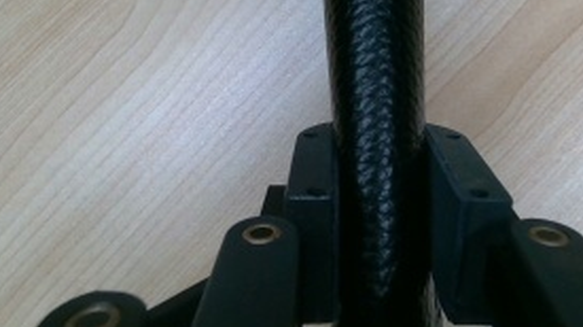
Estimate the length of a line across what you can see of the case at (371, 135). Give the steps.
Real size ~ 1.8 cm
Opposite edges: (336, 136), (423, 134)
Size in the image = sqrt((423 - 336)**2 + (136 - 134)**2) = 87 px
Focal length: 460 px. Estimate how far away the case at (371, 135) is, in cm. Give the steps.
Distance = focal length * real size / size in the image = 460 * 1.8 / 87 = 9.5 cm
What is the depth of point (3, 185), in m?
0.196
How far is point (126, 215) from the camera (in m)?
0.186
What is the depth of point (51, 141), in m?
0.196
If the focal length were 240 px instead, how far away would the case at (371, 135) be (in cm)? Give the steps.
Distance = focal length * real size / size in the image = 240 * 1.8 / 87 = 5.0 cm
